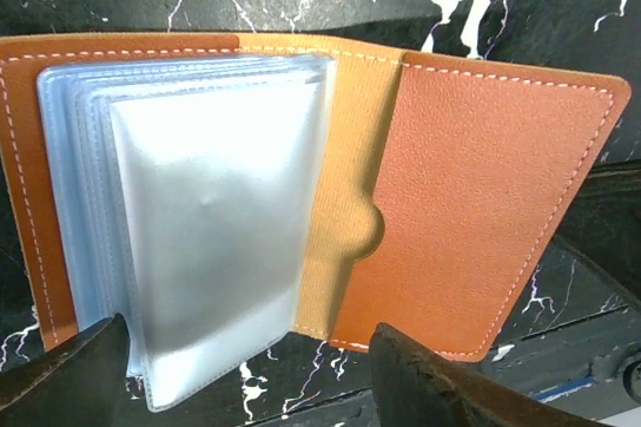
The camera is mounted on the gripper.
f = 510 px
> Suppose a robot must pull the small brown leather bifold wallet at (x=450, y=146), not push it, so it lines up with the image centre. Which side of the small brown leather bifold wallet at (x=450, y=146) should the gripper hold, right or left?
left
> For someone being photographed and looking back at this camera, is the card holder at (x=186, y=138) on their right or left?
right
